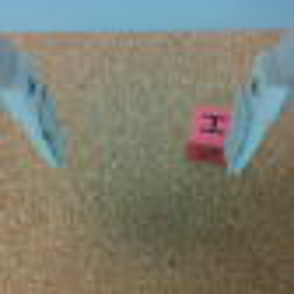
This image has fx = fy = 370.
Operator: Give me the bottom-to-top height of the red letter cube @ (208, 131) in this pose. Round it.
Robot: 3 centimeters
